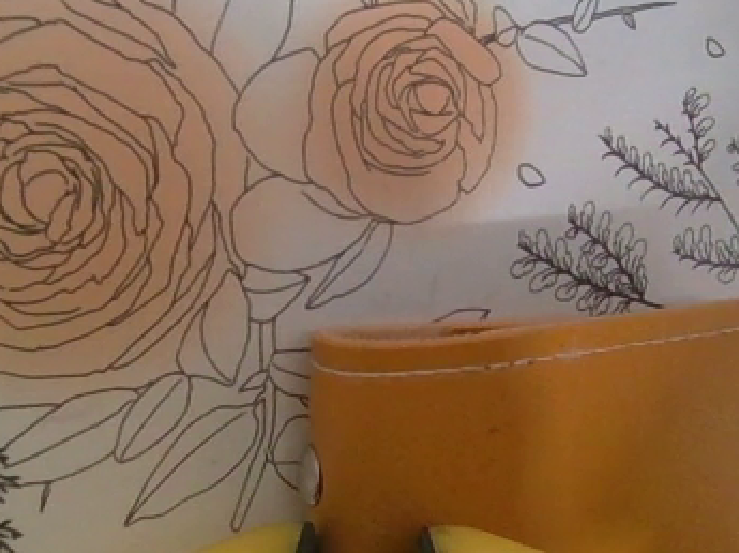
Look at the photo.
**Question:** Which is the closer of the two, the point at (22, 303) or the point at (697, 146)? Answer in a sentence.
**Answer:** The point at (22, 303) sits closer.

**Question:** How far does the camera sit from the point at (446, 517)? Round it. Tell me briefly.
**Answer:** 9 centimetres from the camera.

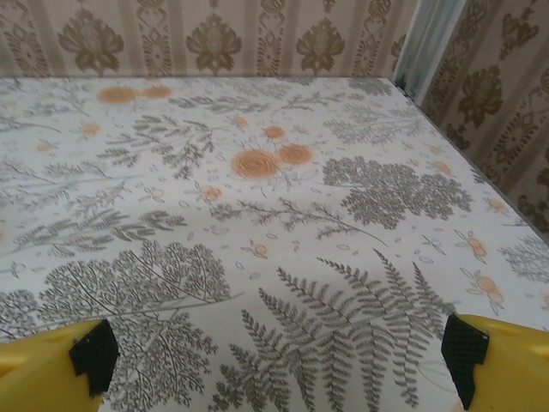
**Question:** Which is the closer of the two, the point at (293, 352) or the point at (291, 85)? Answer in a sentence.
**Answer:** The point at (293, 352) sits closer.

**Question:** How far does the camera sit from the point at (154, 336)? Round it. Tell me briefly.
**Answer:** 18 centimetres from the camera.

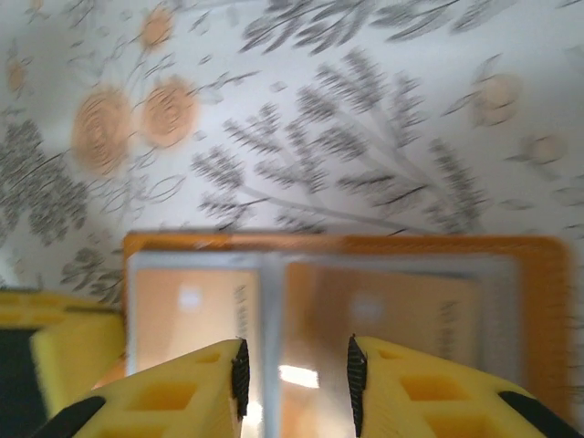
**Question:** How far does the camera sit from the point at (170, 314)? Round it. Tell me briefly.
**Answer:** 13 centimetres from the camera.

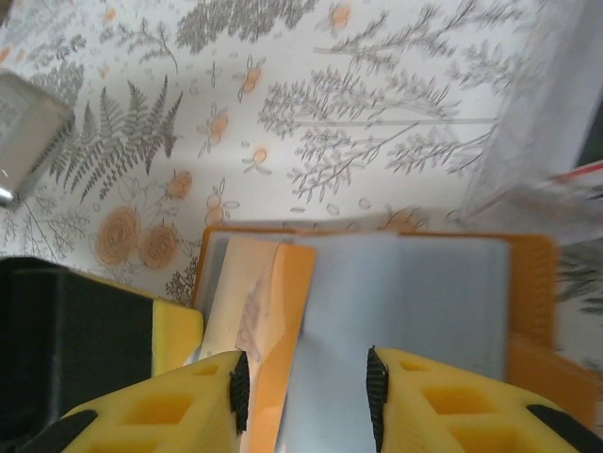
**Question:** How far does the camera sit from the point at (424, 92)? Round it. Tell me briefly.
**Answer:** 17 centimetres from the camera.

